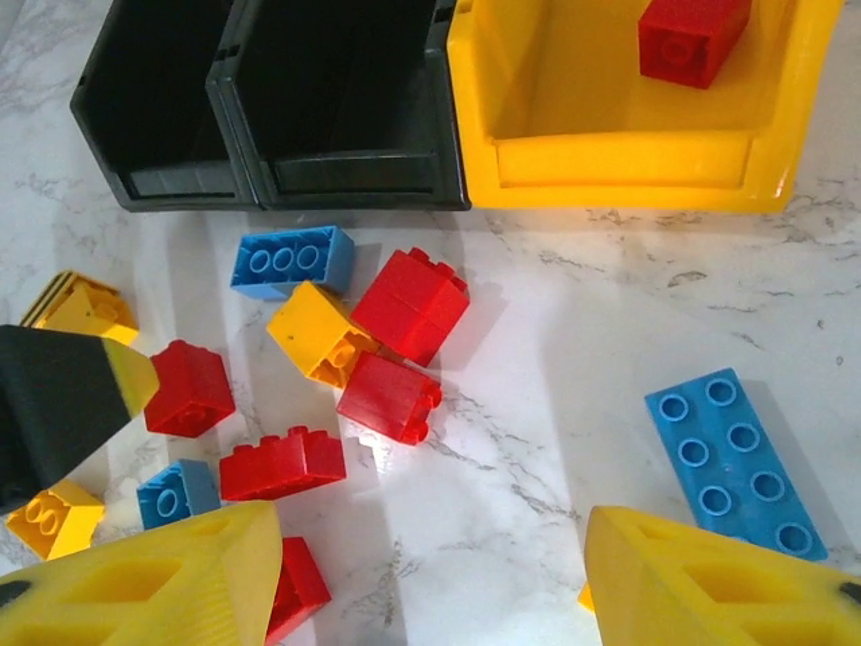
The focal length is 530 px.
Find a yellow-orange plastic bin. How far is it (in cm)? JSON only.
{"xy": [619, 167], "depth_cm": 20.2}
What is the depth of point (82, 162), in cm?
43.3
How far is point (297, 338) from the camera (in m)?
0.247
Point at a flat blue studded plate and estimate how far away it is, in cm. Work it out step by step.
Location: (733, 464)
Edges: (688, 502), (776, 457)
Span in pixels = sqrt((776 - 688)**2 + (502 - 457)**2) = 99 px
True span ~ 3.1 cm
Distance from the camera = focal length * true span / span in pixels = 530 * 3.1 / 99 = 16.6 cm
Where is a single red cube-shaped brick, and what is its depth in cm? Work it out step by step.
Location: (689, 38)
Edges: (639, 44), (736, 44)
Span in pixels = 736 - 639 = 97 px
True span ~ 4.2 cm
Distance from the camera = focal length * true span / span in pixels = 530 * 4.2 / 97 = 22.9 cm
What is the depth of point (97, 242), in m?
0.389
